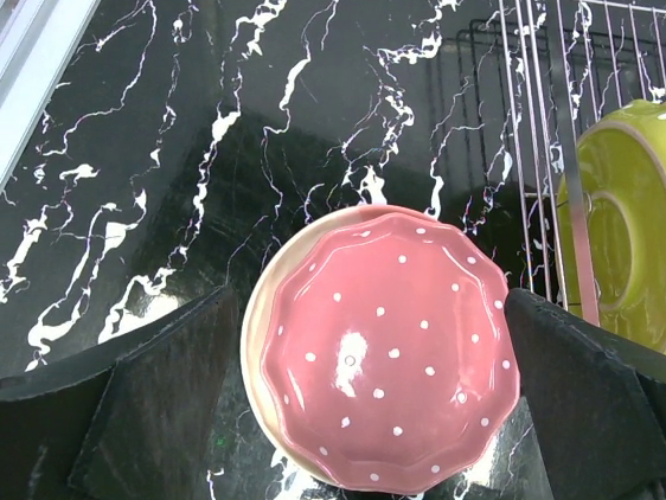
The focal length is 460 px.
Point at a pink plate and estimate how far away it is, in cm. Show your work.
Position in the image: (388, 365)
Endpoints: (369, 221), (406, 493)
Size in the image = sqrt((406 - 369)^2 + (493 - 221)^2) = 275 px
Real size: about 19.2 cm
Distance from the camera = focal length * real size / size in the image = 460 * 19.2 / 275 = 32.1 cm
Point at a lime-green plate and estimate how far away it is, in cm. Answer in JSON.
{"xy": [661, 190], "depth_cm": 24.2}
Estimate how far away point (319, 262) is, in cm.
32.8
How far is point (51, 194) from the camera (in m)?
0.31
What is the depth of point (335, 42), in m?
0.38
